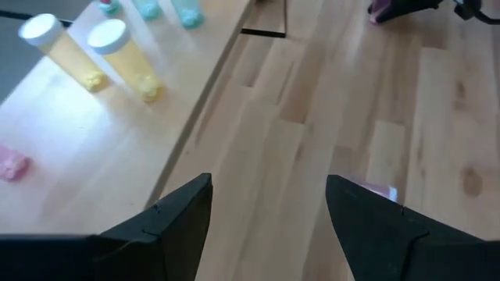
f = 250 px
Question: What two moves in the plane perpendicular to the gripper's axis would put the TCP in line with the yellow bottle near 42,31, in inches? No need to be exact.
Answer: It's 6 inches to the left and 3 inches up in the gripper's frame.

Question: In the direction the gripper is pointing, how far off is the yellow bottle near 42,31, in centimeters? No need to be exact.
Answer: Around 10 centimeters to go.

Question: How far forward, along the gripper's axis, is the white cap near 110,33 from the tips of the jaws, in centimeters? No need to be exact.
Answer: I'd say 8 centimeters.

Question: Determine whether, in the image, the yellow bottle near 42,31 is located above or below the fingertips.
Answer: The yellow bottle near 42,31 appears above the fingertips in the image.

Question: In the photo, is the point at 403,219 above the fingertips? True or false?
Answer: False.

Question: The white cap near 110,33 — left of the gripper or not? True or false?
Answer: True.

